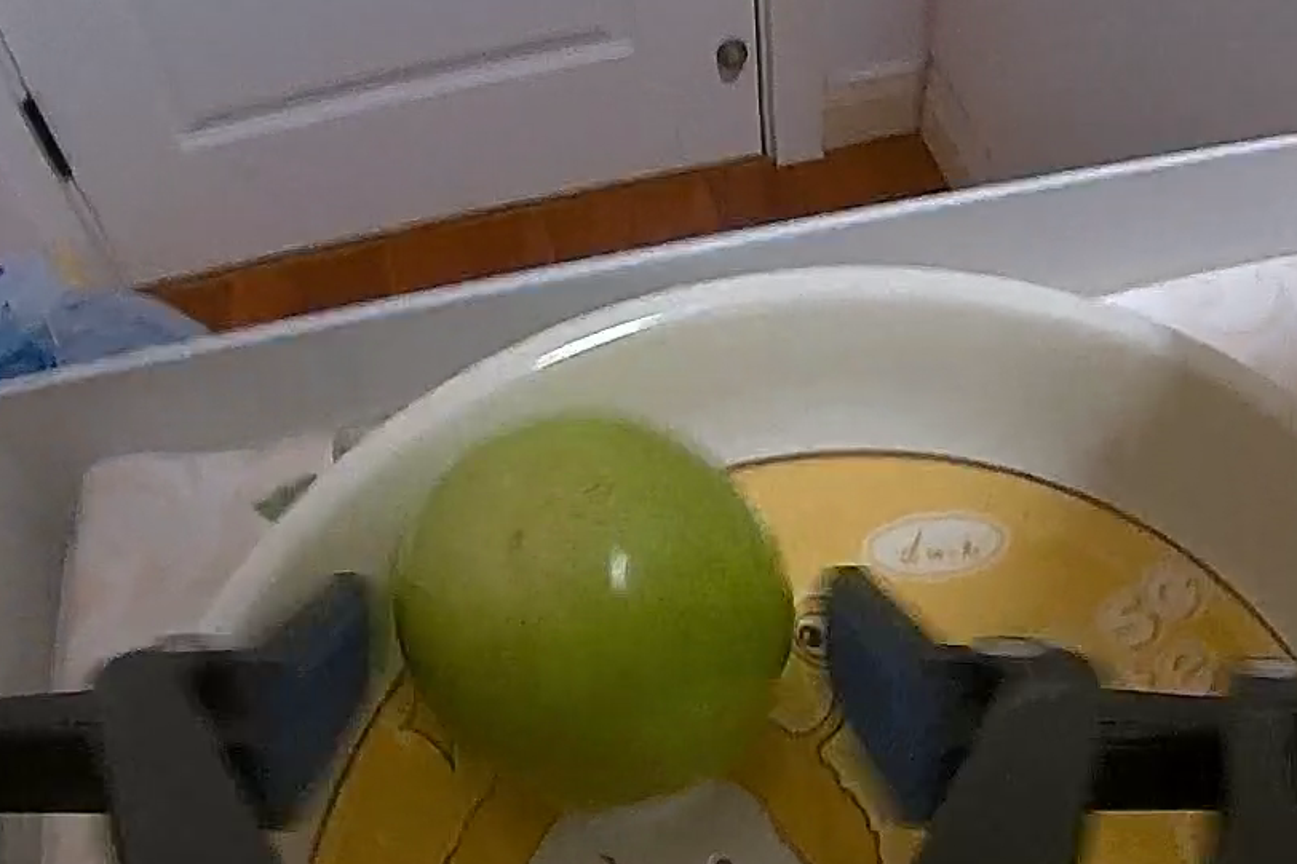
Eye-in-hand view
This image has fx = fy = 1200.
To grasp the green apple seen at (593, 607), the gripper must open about 0.05 m.
